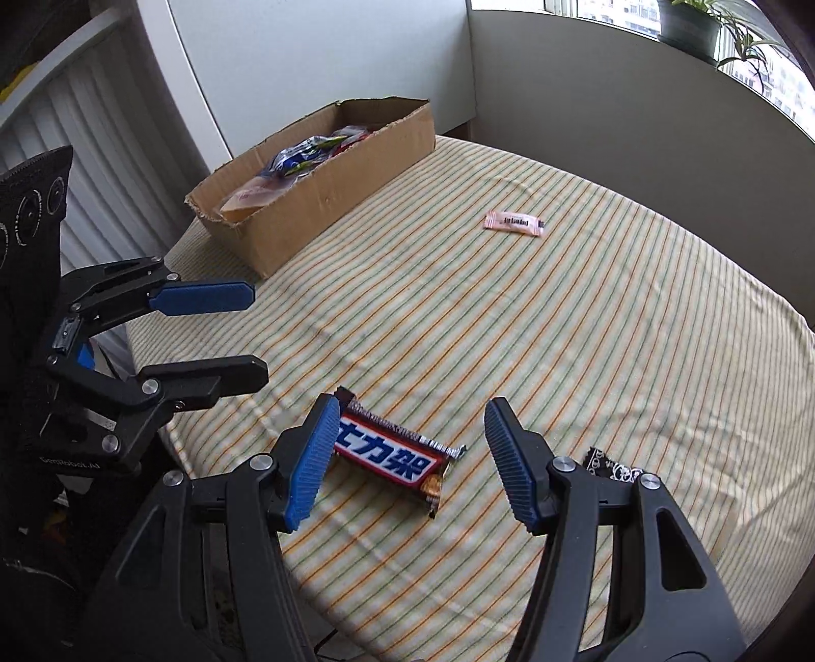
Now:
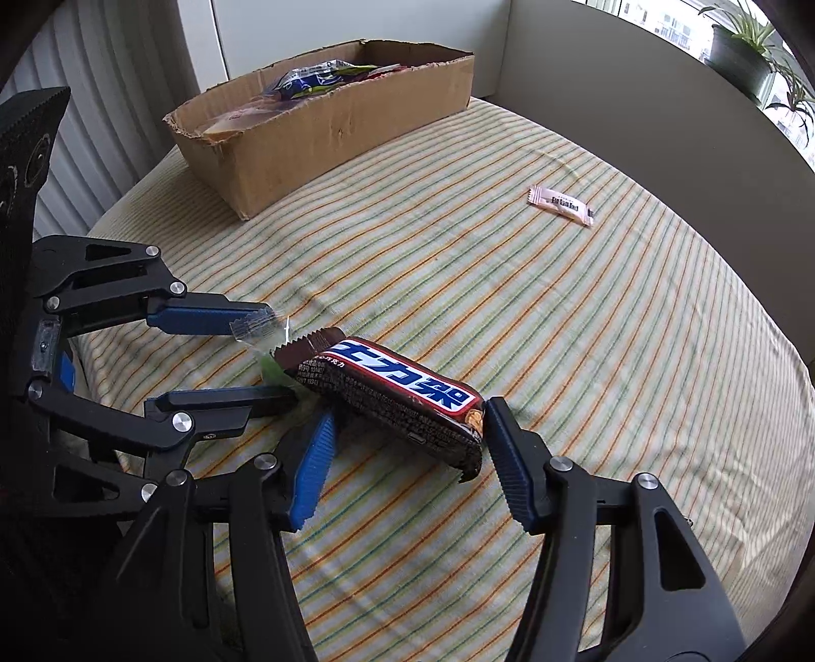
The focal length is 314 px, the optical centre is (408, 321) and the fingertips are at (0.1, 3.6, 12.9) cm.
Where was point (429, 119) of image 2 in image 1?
[401, 169]
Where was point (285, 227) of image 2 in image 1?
[296, 281]
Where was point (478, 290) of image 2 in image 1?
[440, 307]
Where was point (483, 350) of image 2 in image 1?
[443, 350]
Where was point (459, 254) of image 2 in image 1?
[426, 282]
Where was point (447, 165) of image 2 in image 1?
[417, 209]
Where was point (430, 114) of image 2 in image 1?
[401, 166]
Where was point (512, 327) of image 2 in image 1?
[468, 330]
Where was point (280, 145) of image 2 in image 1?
[283, 220]
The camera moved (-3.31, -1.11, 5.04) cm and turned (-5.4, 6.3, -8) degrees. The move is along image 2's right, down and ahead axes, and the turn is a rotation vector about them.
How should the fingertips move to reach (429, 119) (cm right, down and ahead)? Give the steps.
Same point in image 1: (401, 169)
Lens distortion: noticeable, but triangulation still works here
Corrected for the turn = (401, 169) rotated by (5.4, -6.3, 8) degrees = (390, 128)
Disparity in x = 390 − 429 = -39 px
Pixels from centre = 390 − 408 = -18 px
Depth = (focal length × move right − pixels from centre × move ahead) ÷ disparity = (314 × (-3.31) − (-18) × 5.04) ÷ (-39) = (-1039.34 − (-90.72)) ÷ (-39) = -948.62 ÷ (-39) = 24.3 cm
Right of the camera ≈ 1.9 cm
Down from the camera ≈ -18.4 cm
Offset = (right, down, depth) − fingertips = (1.9, -18.4, 24.3) − (0.1, 3.6, 12.9) = (1.8, -22.0, 11.4) cm
Is that point where the fingertips would close? no
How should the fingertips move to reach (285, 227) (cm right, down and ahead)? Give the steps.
Same point in image 1: (296, 281)
Lens distortion: too large to triangulate
Depth ≈ 16.7 cm
Right of the camera ≈ -7.1 cm
Down from the camera ≈ -5.4 cm
Offset = (right, down, depth) − fingertips = (-7.1, -5.4, 16.7) − (0.1, 3.6, 12.9) = (-7.2, -9.0, 3.8) cm
Is that point where the fingertips would close? no
